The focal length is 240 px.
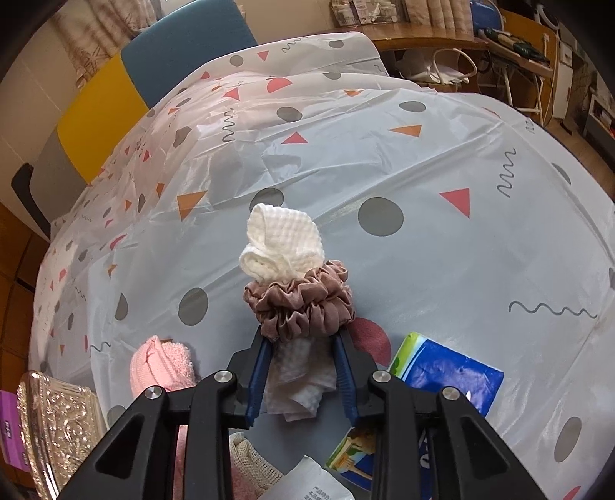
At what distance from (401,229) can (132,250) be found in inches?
11.11

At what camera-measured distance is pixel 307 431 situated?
0.351ft

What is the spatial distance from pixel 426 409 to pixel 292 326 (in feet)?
0.212

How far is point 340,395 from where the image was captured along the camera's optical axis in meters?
0.112

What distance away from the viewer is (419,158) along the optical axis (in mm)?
162

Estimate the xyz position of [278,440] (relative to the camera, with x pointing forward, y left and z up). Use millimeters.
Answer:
(108, 14, -98)

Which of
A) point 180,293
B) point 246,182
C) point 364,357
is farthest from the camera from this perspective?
point 246,182

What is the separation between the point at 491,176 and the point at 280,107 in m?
0.246

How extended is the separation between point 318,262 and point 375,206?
7.0cm

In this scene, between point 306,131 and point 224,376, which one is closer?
point 224,376

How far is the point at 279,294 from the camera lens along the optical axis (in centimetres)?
10.2

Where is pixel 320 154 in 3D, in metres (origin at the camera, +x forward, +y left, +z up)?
(0.197, -0.016, 0.104)

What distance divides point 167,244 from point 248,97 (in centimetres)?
21.0

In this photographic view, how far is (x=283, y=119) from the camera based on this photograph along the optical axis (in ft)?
0.780

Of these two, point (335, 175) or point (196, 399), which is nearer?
point (196, 399)

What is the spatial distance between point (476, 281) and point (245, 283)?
0.495 ft

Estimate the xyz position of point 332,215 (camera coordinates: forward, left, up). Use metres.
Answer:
(0.163, -0.021, 0.037)

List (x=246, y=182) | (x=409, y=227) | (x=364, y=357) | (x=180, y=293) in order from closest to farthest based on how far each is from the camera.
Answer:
(x=364, y=357) < (x=409, y=227) < (x=180, y=293) < (x=246, y=182)

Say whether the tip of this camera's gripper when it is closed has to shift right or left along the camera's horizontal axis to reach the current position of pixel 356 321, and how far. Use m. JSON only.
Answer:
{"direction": "right", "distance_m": 0.029}

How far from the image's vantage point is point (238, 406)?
67 mm

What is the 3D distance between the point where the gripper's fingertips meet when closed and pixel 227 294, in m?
0.067

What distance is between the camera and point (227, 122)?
0.707 feet

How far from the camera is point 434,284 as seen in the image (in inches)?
4.76

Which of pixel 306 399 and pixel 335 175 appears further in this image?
pixel 335 175

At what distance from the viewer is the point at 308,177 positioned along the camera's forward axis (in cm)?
18.7

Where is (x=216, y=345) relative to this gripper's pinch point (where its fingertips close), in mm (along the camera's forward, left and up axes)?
(18, 60, -16)

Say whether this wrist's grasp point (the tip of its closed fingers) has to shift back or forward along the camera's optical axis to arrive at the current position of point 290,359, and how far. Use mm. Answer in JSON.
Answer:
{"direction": "back", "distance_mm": 24}
